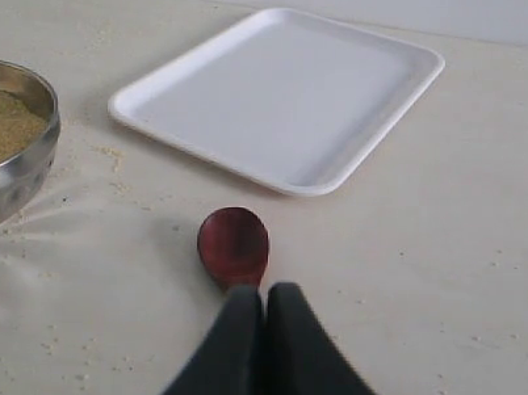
Q: Left or right of the claw is the spoon?
A: left
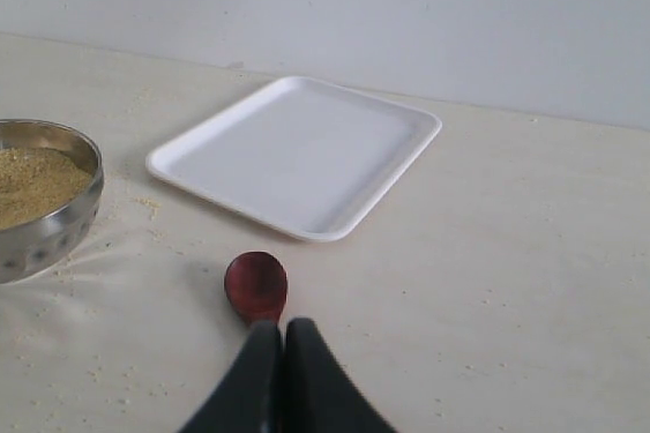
Q: Left or right of the claw is the spoon?
A: left
